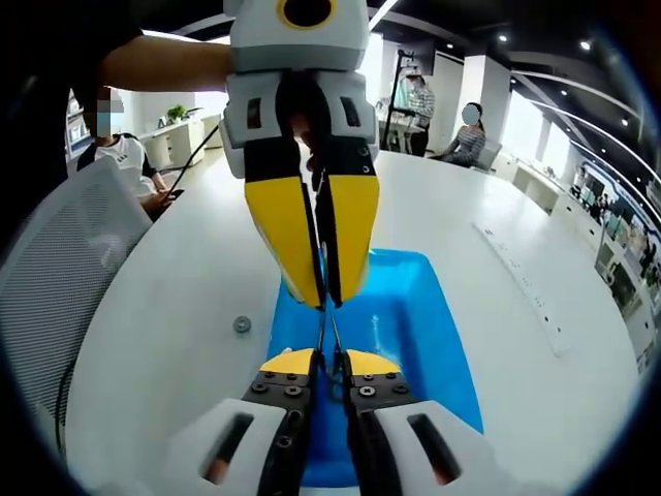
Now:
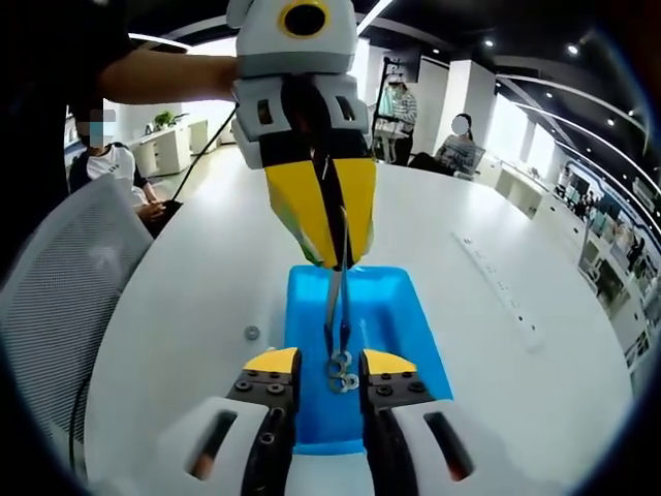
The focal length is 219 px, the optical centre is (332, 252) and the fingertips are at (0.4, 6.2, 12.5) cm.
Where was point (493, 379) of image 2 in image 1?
[519, 385]
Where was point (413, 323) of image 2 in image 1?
[435, 321]
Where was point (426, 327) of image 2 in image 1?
[451, 324]
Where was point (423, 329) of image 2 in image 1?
[448, 328]
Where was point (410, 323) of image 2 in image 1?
[431, 321]
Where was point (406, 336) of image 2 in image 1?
[425, 335]
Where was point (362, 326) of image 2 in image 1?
[374, 322]
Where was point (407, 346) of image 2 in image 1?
[425, 347]
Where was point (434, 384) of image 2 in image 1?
[454, 389]
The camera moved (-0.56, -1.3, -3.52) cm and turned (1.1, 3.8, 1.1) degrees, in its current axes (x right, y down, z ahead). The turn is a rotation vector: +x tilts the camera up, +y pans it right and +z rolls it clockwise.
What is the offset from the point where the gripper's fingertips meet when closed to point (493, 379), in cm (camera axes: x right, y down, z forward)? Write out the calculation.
Match in image 1: (519, 385)
Lens distortion: too large to triangulate
Estimated depth ≈ 16.9 cm
Right of the camera ≈ 18.6 cm
Down from the camera ≈ 14.8 cm
From the fingertips = (right, down, depth) - fingertips = (18.6, 14.8, 16.9) - (0.4, 6.2, 12.5) = (18.2, 8.6, 4.4) cm
Between the fingers? no
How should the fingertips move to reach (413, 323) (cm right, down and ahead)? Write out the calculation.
Match in image 1: (435, 321)
Lens distortion: too large to triangulate
Estimated depth ≈ 19.0 cm
Right of the camera ≈ 7.7 cm
Down from the camera ≈ 6.8 cm
From the fingertips = (right, down, depth) - fingertips = (7.7, 6.8, 19.0) - (0.4, 6.2, 12.5) = (7.3, 0.6, 6.5) cm
Between the fingers? no
